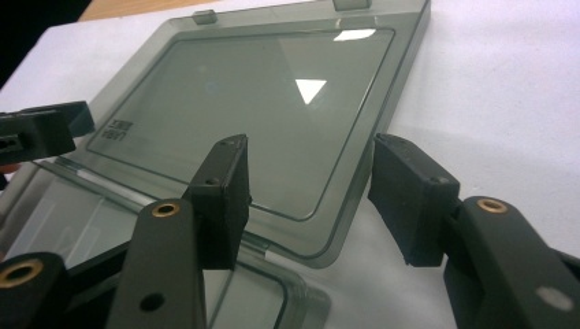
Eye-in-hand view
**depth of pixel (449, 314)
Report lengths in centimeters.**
9.5 centimeters

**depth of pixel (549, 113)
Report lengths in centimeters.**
10.6 centimeters

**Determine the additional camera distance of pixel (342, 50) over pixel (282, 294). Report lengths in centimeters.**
4.3 centimeters

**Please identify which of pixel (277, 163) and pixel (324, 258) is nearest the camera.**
Pixel (324, 258)

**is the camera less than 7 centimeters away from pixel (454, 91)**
No

